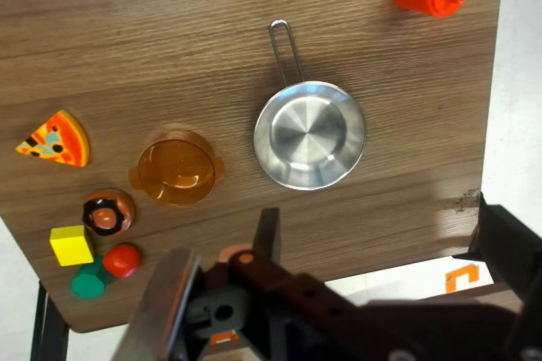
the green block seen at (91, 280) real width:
38 mm.
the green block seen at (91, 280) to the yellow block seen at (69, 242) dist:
56 mm.
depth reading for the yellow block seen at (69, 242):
449 mm.
